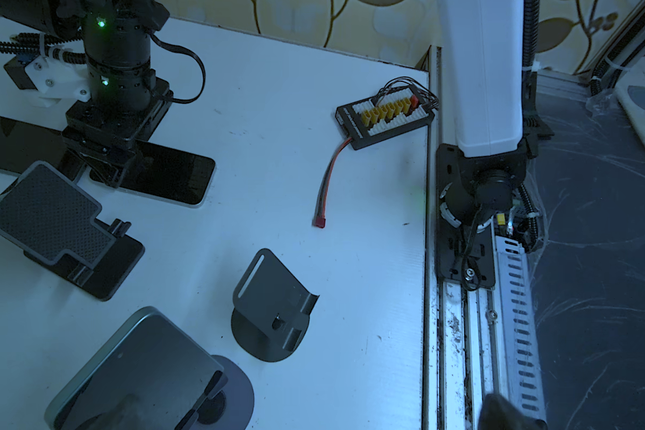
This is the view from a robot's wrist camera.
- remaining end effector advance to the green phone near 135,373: 3.5 inches
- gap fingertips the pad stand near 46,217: 13.3 inches
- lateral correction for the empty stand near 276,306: Left
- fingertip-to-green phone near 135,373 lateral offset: Left: 4.3 inches
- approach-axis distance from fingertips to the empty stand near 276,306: 7.8 inches
